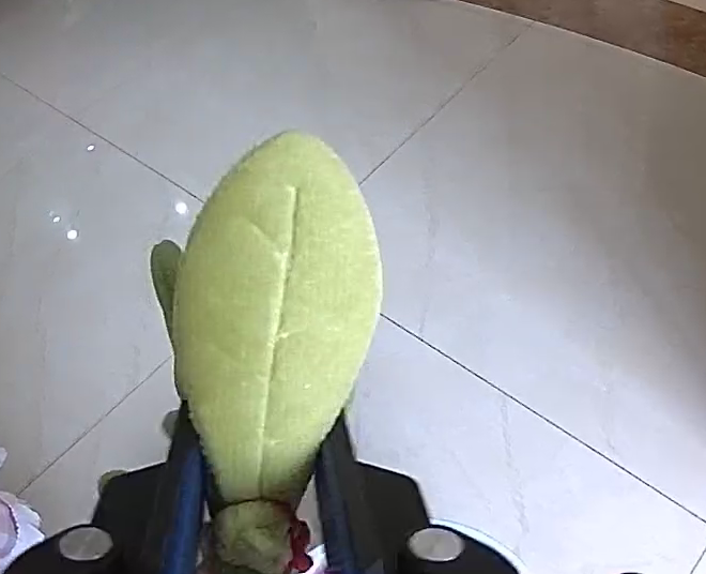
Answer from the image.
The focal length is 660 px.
the spot at pixel [258, 126] depth from viewpoint ... 51 inches
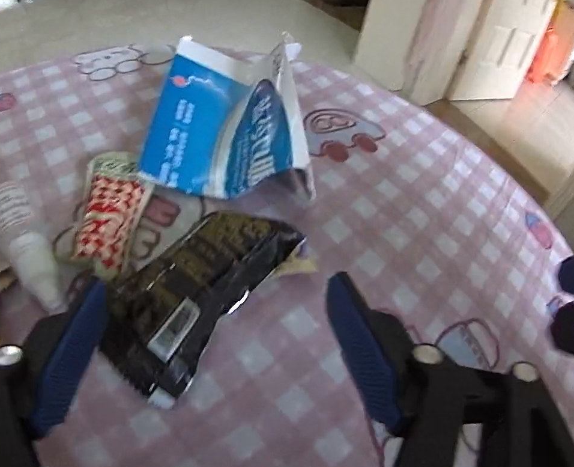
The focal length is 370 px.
the spot at pixel [185, 161] depth from viewpoint ... 6 inches
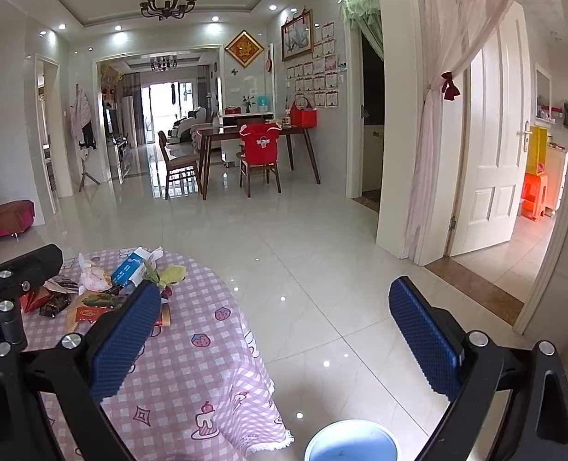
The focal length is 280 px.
the spot at pixel [254, 72] depth from viewpoint ... 159 inches
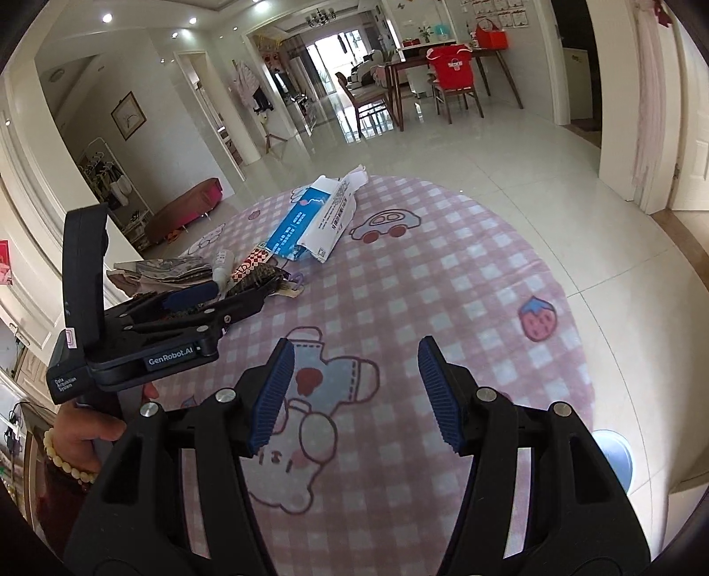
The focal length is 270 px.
the spot at pixel [430, 171] depth from viewpoint ... 66 inches
